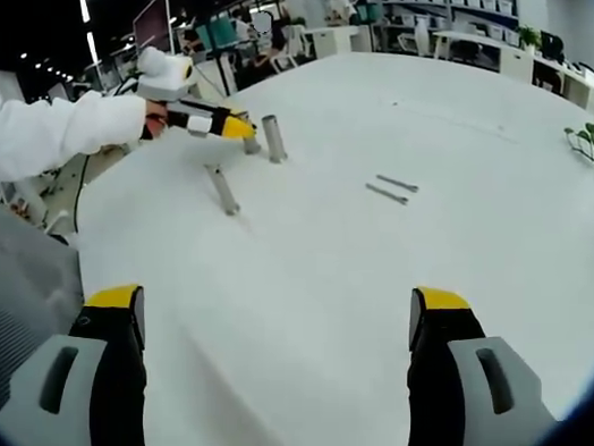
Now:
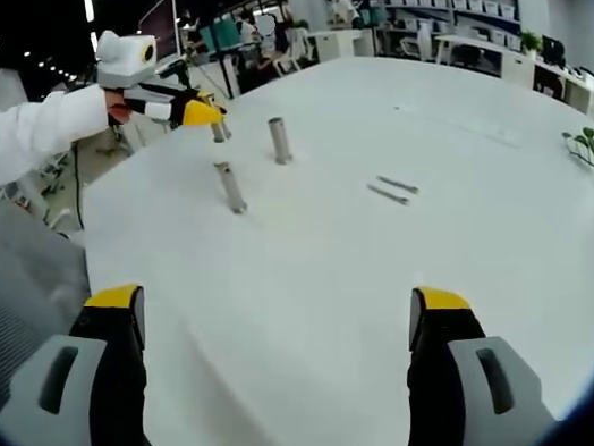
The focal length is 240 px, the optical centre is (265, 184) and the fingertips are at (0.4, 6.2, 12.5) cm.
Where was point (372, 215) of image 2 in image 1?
[370, 216]
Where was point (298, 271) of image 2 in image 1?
[293, 276]
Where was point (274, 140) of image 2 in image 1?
[268, 138]
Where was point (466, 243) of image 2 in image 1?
[467, 243]
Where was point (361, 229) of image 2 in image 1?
[358, 231]
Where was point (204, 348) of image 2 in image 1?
[204, 347]
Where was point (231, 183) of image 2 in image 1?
[222, 184]
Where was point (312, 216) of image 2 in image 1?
[307, 217]
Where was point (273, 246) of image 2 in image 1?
[268, 250]
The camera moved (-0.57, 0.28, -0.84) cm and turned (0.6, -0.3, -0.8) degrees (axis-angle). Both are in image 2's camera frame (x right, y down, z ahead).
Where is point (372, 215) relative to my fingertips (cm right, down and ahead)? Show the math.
In image 1: (370, 216)
Lens distortion: small
With the camera's turn undone = (370, 216) rotated by (-0.6, 0.3, 0.8) degrees = (371, 220)
Parallax in y = 220 − 215 = 5 px, too small to triangulate
Depth by eye ≈ 22.6 cm
Right of the camera ≈ 10.9 cm
Down from the camera ≈ 3.2 cm
From the fingertips = (right, down, depth) − fingertips = (10.9, 3.2, 22.6) − (0.4, 6.2, 12.5) = (10.5, -3.0, 10.1) cm
Between the fingers? no
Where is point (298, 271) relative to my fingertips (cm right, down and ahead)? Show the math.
In image 1: (293, 276)
Lens distortion: small
With the camera's turn undone = (293, 276) rotated by (-0.6, 0.3, 0.8) degrees = (293, 279)
Parallax in y = 279 − 271 = 8 px, too small to triangulate
Depth by eye ≈ 19.8 cm
Right of the camera ≈ 2.9 cm
Down from the camera ≈ 7.6 cm
From the fingertips = (right, down, depth) − fingertips = (2.9, 7.6, 19.8) − (0.4, 6.2, 12.5) = (2.5, 1.4, 7.3) cm
Between the fingers? no
